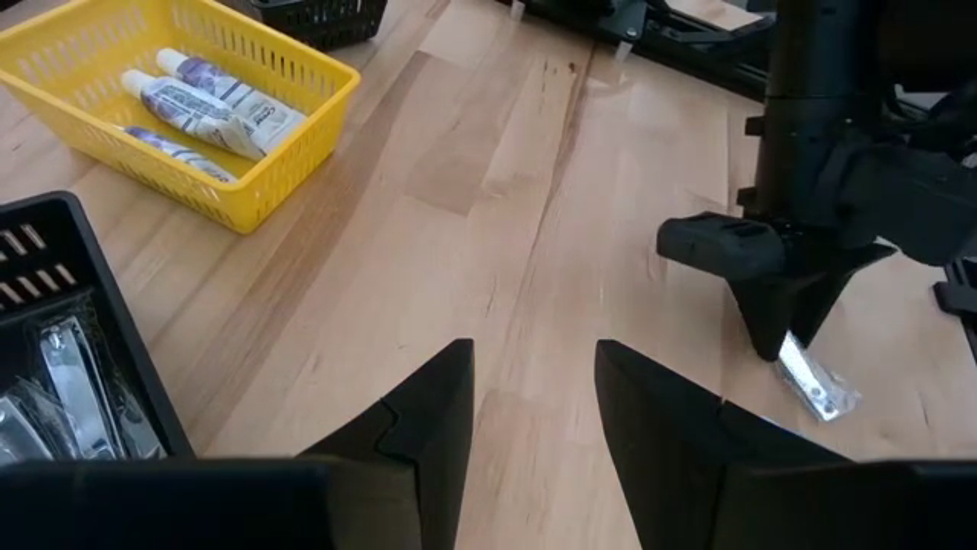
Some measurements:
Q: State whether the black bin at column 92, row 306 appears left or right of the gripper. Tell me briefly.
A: From what I can see, left.
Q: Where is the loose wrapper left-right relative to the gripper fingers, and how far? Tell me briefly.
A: I'd say 184 millimetres to the right.
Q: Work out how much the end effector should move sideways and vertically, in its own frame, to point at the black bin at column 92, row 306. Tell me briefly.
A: Move 202 millimetres to the left and 36 millimetres down.
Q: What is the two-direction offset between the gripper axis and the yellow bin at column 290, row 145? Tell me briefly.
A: You'd go 113 millimetres to the left and 34 millimetres up.
